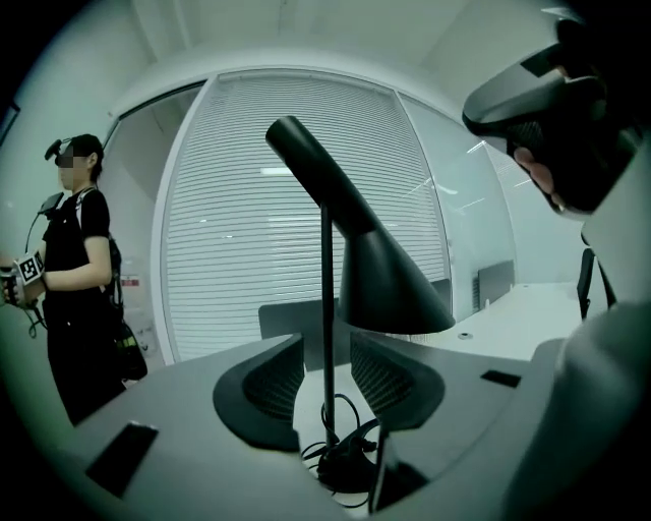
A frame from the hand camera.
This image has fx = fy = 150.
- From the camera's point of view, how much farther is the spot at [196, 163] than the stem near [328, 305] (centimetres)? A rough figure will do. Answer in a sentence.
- Measured from the camera, the spot at [196, 163] sits behind the stem near [328, 305] by 33 centimetres.
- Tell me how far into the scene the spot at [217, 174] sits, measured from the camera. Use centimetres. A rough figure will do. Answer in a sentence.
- The z-distance from the camera to the spot at [217, 174] is 47 centimetres.
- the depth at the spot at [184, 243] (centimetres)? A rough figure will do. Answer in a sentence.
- The photo places the spot at [184, 243] at a depth of 43 centimetres.
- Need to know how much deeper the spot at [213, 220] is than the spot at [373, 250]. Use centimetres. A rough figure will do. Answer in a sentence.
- The offset in depth of the spot at [213, 220] relative to the spot at [373, 250] is 34 centimetres.
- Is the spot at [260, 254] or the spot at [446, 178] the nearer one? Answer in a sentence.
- From the camera's viewpoint, the closer of the spot at [260, 254] and the spot at [446, 178] is the spot at [260, 254].
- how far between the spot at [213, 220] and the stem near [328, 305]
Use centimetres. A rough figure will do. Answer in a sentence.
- From the spot at [213, 220] to the stem near [328, 305] it is 55 centimetres.
